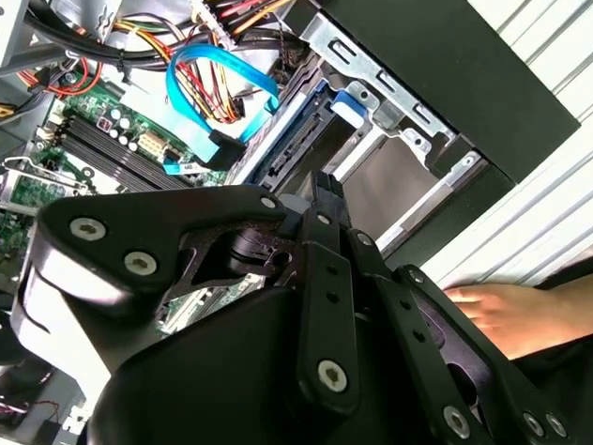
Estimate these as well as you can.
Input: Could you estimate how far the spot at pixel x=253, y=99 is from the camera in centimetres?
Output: 31.1 centimeters
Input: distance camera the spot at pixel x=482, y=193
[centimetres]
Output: 17.7 centimeters
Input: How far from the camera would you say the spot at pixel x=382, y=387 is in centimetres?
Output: 7.7 centimeters
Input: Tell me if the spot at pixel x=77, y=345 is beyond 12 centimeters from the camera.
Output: No
